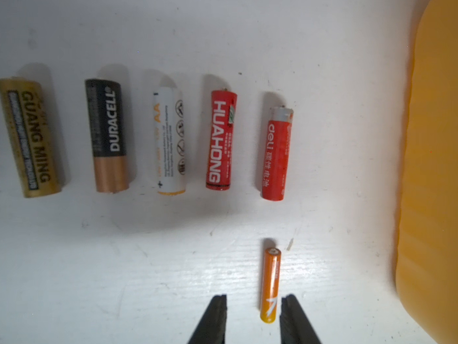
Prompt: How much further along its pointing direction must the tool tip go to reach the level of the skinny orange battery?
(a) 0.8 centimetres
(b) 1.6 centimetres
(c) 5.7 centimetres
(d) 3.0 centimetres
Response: d

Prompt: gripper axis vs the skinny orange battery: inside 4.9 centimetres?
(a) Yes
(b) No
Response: a

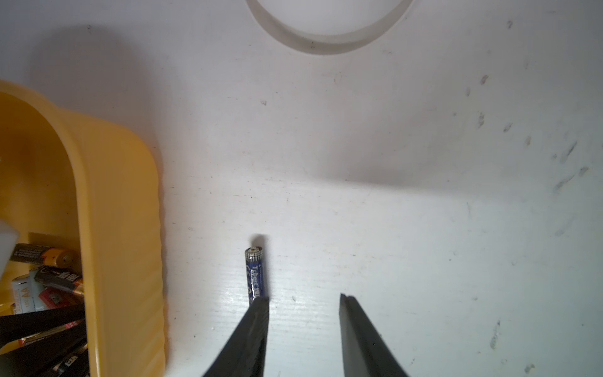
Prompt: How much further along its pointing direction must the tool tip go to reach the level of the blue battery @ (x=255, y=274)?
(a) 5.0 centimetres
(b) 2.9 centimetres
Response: a

